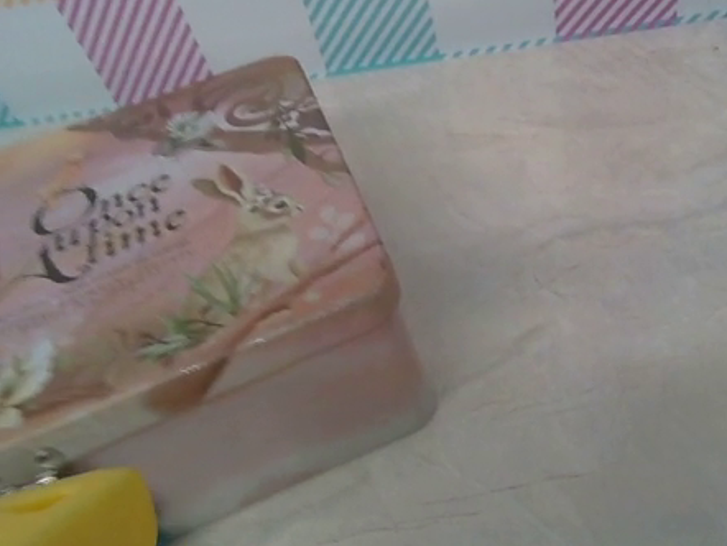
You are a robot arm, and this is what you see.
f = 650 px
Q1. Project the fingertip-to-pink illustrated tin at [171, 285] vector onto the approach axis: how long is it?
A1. 4.7 inches

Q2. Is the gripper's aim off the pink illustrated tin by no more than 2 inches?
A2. nope

